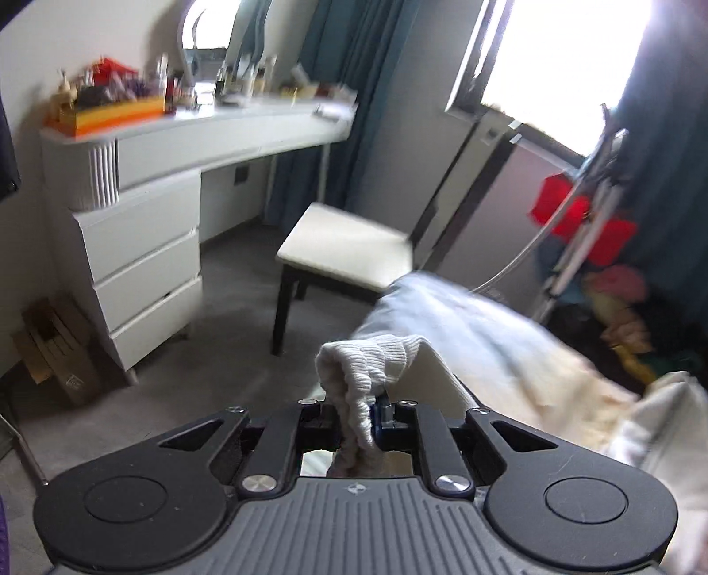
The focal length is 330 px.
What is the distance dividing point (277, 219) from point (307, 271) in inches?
41.05

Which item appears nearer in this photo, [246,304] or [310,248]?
[310,248]

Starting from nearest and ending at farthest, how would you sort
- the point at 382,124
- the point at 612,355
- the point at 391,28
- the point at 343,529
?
the point at 343,529 < the point at 612,355 < the point at 391,28 < the point at 382,124

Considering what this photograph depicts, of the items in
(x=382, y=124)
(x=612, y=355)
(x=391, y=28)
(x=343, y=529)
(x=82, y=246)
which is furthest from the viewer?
(x=382, y=124)

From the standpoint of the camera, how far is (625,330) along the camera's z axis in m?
0.890

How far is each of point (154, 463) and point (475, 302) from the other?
1.621ft

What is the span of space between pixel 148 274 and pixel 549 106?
172.7 cm

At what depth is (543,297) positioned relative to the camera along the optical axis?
93.6 cm

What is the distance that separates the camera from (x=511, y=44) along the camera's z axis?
3.441 feet

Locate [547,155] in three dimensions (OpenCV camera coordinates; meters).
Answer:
(0.846, -0.685, 1.193)

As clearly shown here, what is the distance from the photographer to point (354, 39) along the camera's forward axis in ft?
4.083

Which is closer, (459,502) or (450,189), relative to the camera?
(459,502)

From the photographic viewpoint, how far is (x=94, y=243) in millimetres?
557

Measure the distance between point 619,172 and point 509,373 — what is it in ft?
2.446

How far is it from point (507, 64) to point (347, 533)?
1.750 m

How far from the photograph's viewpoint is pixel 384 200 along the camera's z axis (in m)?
1.698

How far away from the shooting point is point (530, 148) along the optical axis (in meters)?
1.219

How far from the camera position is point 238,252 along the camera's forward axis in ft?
5.250

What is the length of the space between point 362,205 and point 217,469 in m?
1.802

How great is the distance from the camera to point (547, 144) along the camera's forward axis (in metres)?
1.175

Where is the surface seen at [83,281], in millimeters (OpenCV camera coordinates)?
(-734, -71, 643)

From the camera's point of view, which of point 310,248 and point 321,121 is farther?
point 321,121

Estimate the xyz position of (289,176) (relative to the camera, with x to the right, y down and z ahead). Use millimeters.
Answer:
(-390, -722, 1685)
